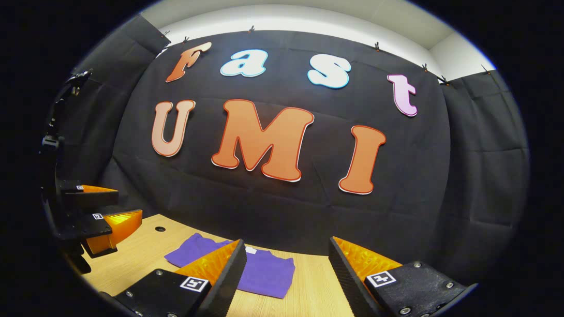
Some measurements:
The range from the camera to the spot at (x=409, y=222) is 607 mm.
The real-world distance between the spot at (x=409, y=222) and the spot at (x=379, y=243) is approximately 203 mm.
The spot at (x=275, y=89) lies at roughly 613 mm from the camera.
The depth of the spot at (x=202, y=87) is 626 mm.
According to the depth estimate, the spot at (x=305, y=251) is 658 mm from the camera.
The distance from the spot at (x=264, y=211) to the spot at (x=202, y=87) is 675 mm.
